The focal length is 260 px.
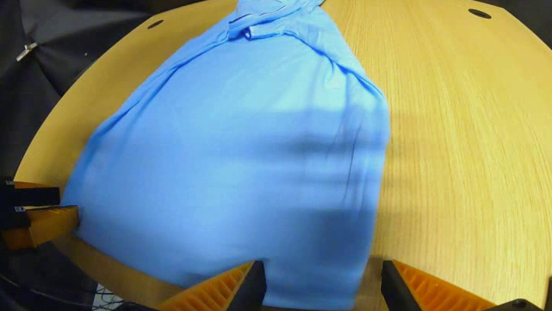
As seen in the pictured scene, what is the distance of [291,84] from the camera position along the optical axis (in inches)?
9.61

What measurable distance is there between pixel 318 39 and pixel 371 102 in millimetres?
152

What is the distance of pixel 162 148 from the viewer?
0.749 feet

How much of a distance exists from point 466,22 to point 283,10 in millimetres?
341

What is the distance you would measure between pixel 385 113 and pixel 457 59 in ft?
0.553

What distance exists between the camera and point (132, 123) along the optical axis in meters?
0.265

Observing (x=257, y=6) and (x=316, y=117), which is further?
(x=257, y=6)

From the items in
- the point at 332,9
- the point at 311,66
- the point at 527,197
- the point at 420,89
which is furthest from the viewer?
the point at 332,9

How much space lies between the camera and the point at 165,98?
0.280 m

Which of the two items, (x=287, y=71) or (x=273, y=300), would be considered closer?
(x=273, y=300)

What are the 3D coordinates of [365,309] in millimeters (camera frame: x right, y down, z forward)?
(49, 108, 118)

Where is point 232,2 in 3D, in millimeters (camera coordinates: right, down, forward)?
(-134, -441, 525)

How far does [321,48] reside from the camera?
0.274m

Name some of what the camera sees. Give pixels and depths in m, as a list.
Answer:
- table [499,142]: 0.154 m

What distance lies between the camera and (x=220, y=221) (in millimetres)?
172

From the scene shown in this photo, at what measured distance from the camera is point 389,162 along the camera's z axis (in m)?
0.172

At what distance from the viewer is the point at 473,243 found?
118 mm

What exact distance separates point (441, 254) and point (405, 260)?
2.5 cm
